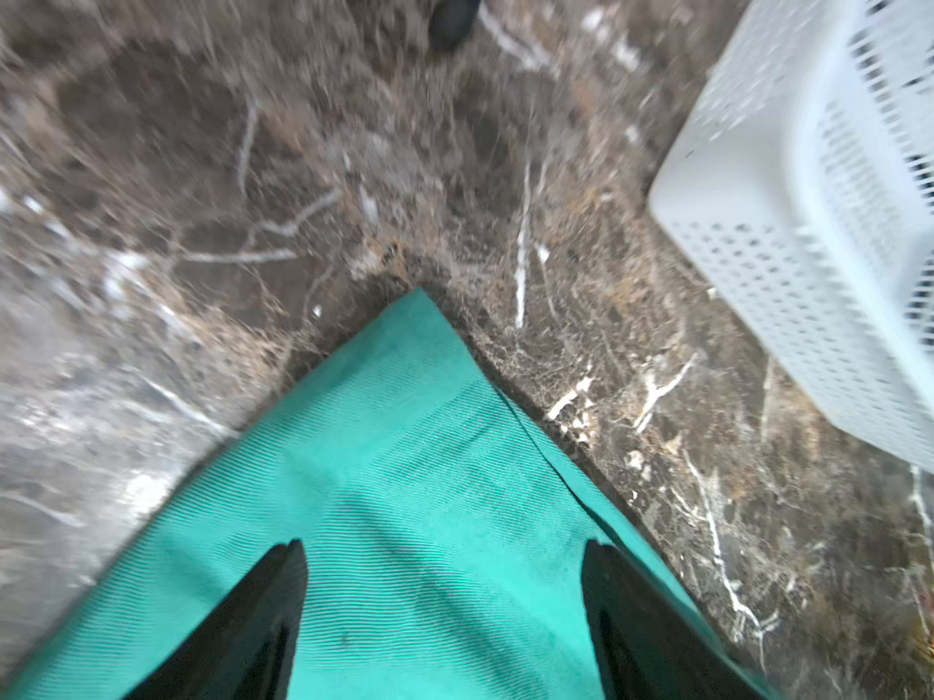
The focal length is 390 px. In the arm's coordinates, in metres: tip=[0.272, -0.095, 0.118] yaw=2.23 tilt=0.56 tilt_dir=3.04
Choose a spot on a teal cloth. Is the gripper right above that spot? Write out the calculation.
Teal cloth: pixel (397, 465)
Spot straight below the gripper: (366, 444)
Offset right in the image ≈ 0.014 m
Offset up in the image ≈ -0.011 m
Image right, in the arm's axes = (cos(yaw), sin(yaw)) = (cos(2.23), sin(2.23)) = (-0.612, 0.790)
Image up, in the arm's axes = (-sin(yaw), cos(yaw)) = (-0.790, -0.612)
Move = offset right × image right + offset up × image up = 0.014 × (-0.612, 0.790) + (-0.011) × (-0.790, -0.612) = (0.000, 0.018) m
Goal = tip + move = (0.272, -0.095) + (0.000, 0.018) = (0.272, -0.077) m
Length of the move = √(0.000² + 0.018²) = 0.018 m
Lined up (within 0.02 m)? 0.018 < 0.02, so yes
